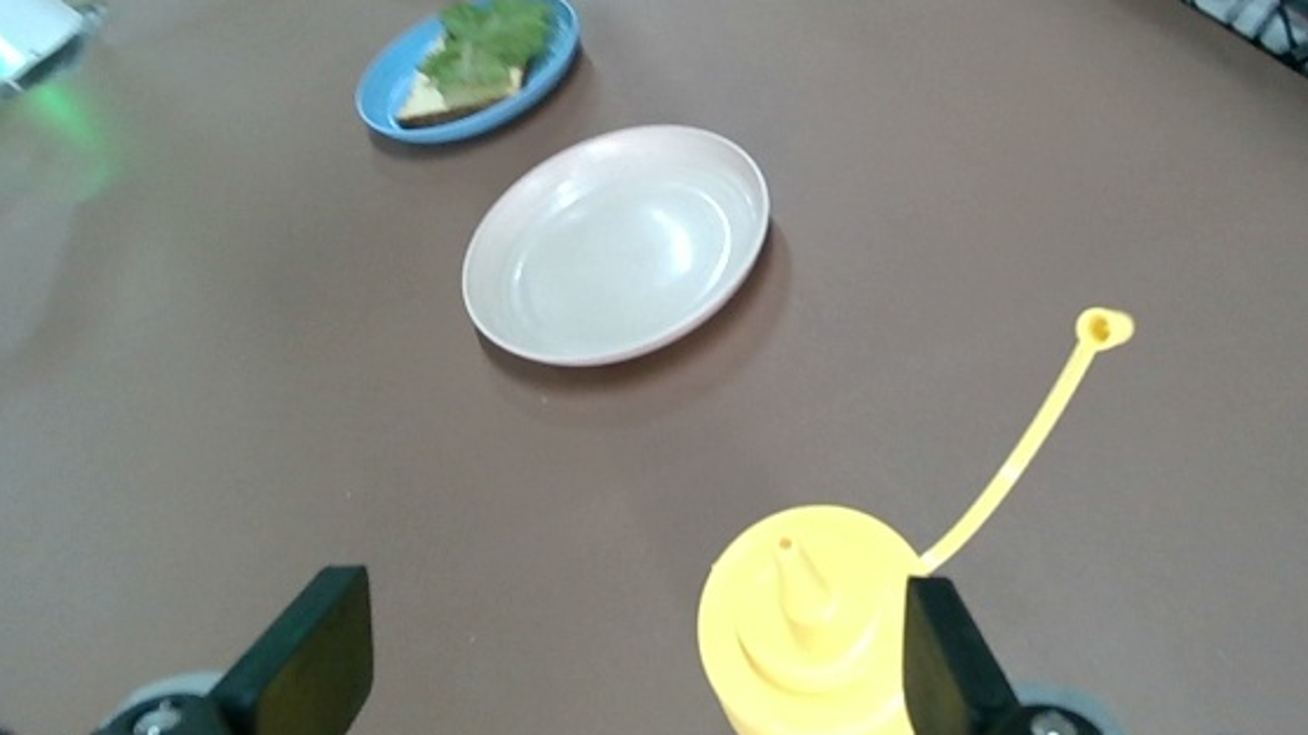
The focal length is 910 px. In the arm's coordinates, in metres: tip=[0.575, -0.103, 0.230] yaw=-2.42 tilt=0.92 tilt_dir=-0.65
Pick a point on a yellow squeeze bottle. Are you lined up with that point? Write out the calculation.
Yellow squeeze bottle: pixel (801, 602)
Spot straight below the gripper: (741, 724)
Gap right in the picture ≈ 0.020 m
Gap up in the picture ≈ 0.020 m
Picture right, in the arm's axes = (cos(yaw), sin(yaw)) = (cos(-2.42), sin(-2.42)) = (-0.751, -0.661)
Picture up, in the arm's axes = (-sin(yaw), cos(yaw)) = (0.661, -0.751)
Move = gap right × picture right + gap up × picture up = 0.020 × (-0.751, -0.661) + 0.020 × (0.661, -0.751) = (-0.002, -0.028) m
Goal = tip + move = (0.575, -0.103) + (-0.002, -0.028) = (0.573, -0.131) m
Distance to move = √((-0.002)² + (-0.028)²) = 0.028 m
Lined up (within 0.02 m)? 0.028 ≥ 0.02, so no
